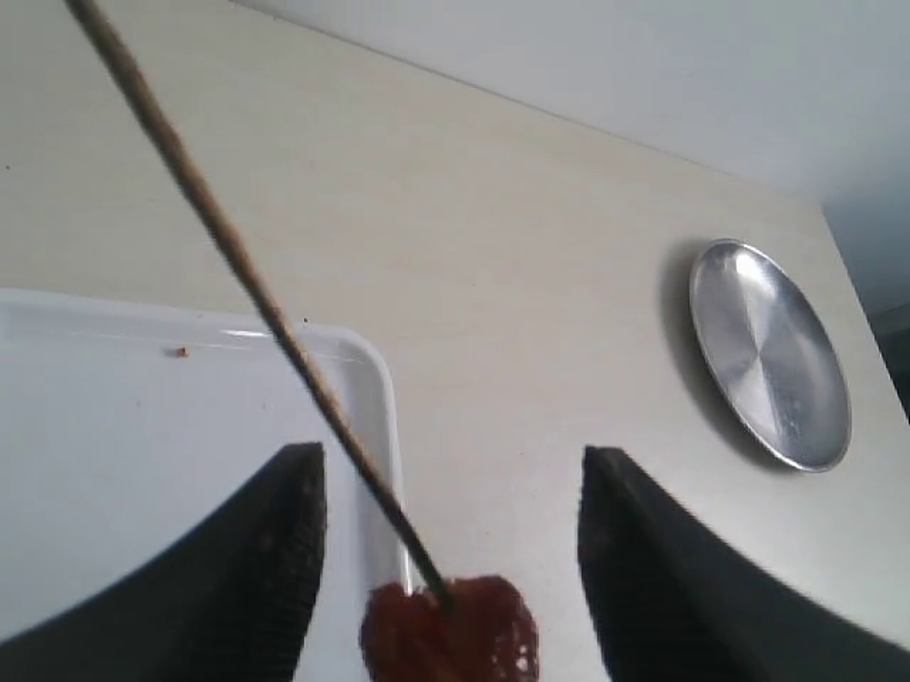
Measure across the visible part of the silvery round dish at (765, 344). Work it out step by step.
Actual size ~ 20.3 cm
Edge pixels: (710, 244), (830, 467)
Size in pixels = sqrt((830 - 710)**2 + (467 - 244)**2) = 253 px
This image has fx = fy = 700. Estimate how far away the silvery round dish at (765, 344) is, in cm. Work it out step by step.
Distance from the camera = focal length * actual size / size in pixels = 700 * 20.3 / 253 = 56.2 cm
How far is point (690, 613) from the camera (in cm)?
7.3
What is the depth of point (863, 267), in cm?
106.5
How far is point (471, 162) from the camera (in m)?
0.482
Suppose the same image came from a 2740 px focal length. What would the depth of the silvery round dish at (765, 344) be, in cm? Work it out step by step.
Distance from the camera = focal length * actual size / size in pixels = 2740 * 20.3 / 253 = 219.8 cm
